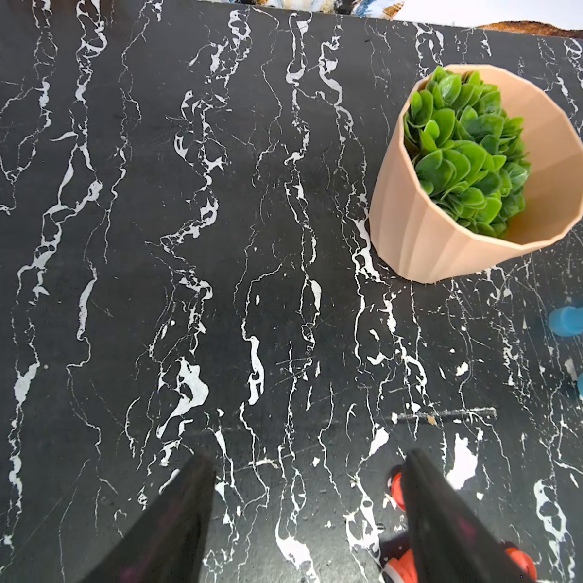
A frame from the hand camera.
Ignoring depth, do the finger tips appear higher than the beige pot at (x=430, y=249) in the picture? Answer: No.
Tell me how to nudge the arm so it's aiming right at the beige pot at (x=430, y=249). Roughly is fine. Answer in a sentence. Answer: Translate 8 centimeters right and 0 centimeters up.
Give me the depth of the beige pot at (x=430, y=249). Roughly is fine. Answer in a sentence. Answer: It's 23 centimeters away.
